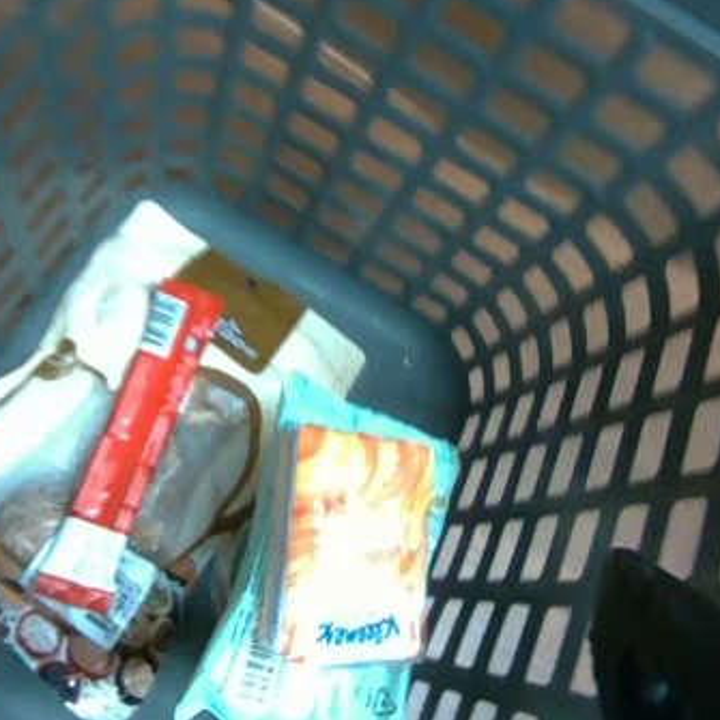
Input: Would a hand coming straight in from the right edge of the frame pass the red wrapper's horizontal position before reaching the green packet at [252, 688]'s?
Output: no
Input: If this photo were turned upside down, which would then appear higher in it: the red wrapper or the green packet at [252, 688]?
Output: the green packet
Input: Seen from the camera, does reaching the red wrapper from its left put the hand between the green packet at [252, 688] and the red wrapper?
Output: no
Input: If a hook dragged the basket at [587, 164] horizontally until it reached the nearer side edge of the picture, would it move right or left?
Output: right
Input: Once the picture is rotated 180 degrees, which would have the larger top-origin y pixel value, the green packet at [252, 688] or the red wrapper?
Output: the red wrapper
